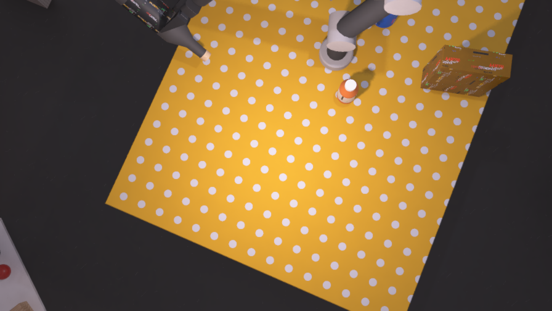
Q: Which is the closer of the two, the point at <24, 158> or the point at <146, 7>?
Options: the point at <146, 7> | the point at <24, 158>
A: the point at <146, 7>
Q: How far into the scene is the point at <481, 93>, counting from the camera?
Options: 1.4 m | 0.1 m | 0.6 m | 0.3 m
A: 1.4 m
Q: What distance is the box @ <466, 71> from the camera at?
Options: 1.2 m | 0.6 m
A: 1.2 m
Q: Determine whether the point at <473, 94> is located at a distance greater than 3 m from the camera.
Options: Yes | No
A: No
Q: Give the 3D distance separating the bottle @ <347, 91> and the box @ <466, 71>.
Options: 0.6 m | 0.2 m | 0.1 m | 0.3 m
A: 0.3 m
